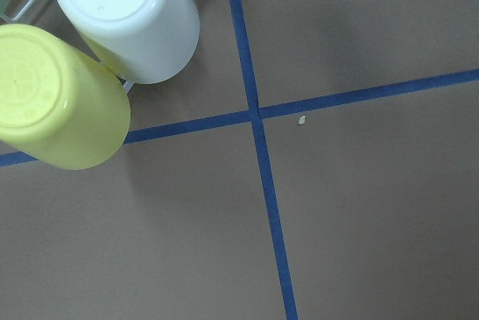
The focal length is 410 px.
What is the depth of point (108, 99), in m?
0.238
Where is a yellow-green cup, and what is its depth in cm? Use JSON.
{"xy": [33, 91], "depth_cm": 19.5}
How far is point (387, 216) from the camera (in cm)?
36.3
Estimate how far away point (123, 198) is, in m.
0.355
